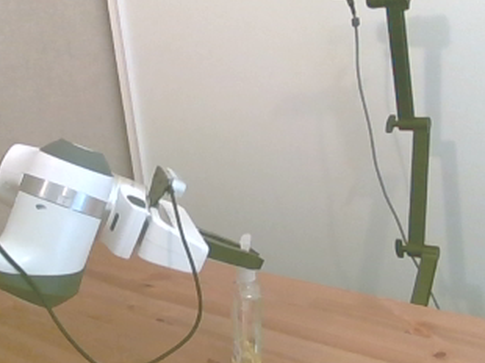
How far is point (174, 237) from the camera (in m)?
0.703
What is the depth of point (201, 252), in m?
0.709
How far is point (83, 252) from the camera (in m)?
0.665
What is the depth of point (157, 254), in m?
0.706
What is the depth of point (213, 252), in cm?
79.1
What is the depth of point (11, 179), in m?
0.708
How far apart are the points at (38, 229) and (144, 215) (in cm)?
12.6
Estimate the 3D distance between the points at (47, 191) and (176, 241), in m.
0.157
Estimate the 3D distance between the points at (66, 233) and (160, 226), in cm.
11.3
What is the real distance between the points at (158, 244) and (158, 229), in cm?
1.8
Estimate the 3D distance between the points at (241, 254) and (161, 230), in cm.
14.8
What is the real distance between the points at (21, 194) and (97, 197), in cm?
8.2
